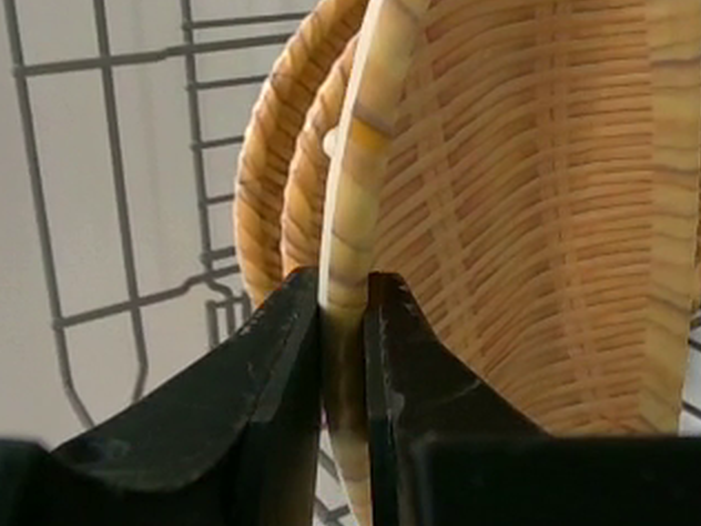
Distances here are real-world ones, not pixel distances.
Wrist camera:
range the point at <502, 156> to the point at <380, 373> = 0.081 m
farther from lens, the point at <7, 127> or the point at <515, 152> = The point at <7, 127>
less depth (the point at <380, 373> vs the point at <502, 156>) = The point at <380, 373>
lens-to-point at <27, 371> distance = 0.552 m
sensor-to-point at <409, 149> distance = 0.149 m
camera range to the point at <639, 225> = 0.181 m
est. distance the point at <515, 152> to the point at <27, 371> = 0.457 m
